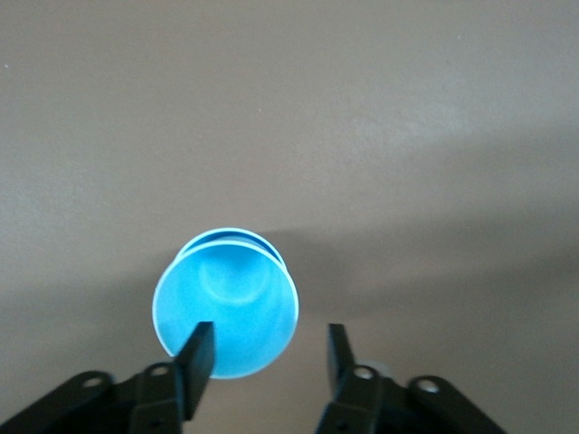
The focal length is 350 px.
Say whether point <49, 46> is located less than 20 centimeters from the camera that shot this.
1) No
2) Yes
1
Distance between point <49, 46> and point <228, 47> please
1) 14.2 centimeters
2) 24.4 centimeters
1
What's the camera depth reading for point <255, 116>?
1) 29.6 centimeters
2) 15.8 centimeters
1
